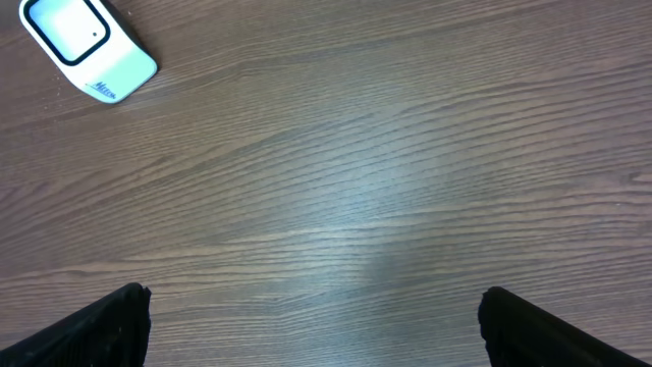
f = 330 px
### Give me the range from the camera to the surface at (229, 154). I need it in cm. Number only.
41.0

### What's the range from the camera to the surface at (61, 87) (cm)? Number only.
46.7

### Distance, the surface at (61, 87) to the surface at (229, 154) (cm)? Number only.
28.2

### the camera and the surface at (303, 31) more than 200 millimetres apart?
yes

